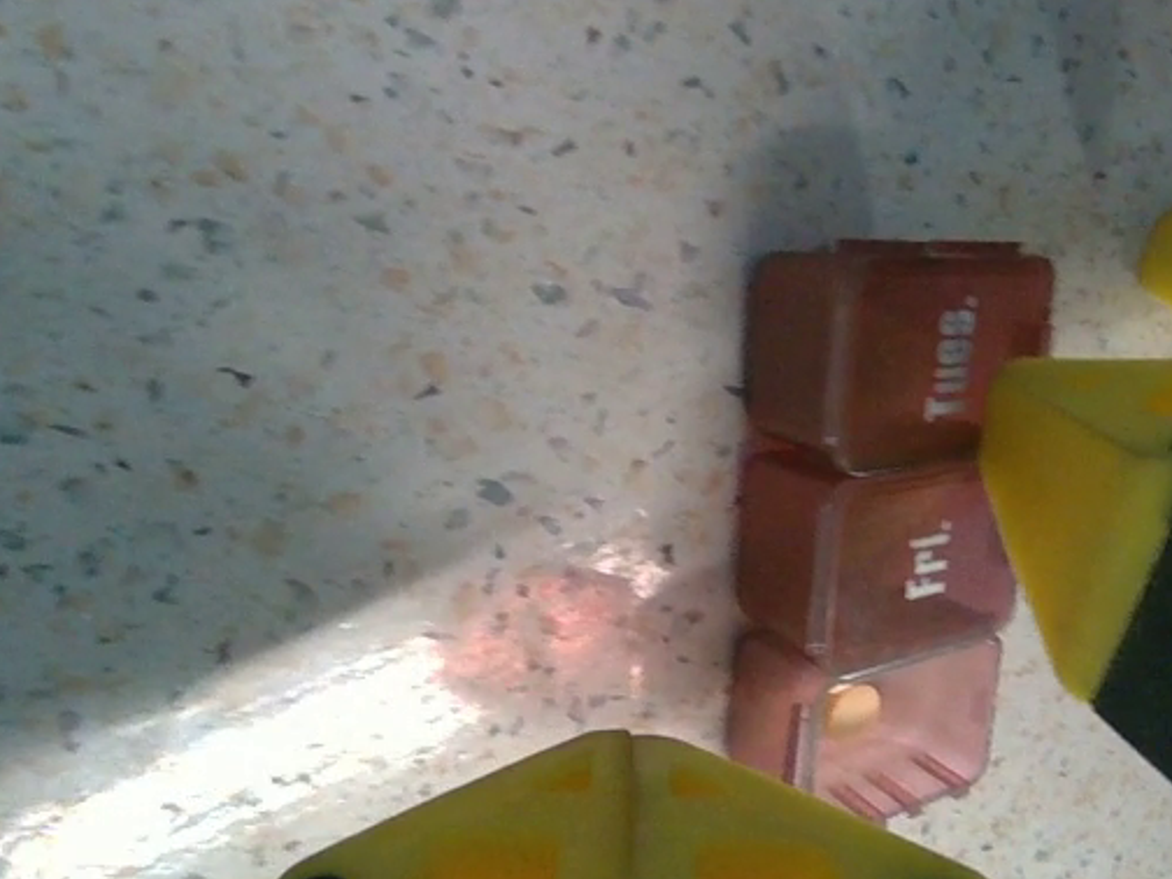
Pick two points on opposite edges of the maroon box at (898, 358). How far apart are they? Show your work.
Real size ≈ 2.8 cm
Edges: (897, 464), (900, 243)
Apparent size = √((900 − 897)² + (464 − 243)²) = 221 px
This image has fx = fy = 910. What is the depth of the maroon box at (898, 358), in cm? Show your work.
Depth = focal length × real size / apparent size = 910 × 2.8 / 221 = 11.5 cm
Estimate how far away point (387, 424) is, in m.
0.109
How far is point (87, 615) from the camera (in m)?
0.097
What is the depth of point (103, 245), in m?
0.091
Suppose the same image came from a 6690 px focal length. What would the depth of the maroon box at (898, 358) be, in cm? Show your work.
Depth = focal length × real size / apparent size = 6690 × 2.8 / 221 = 84.8 cm
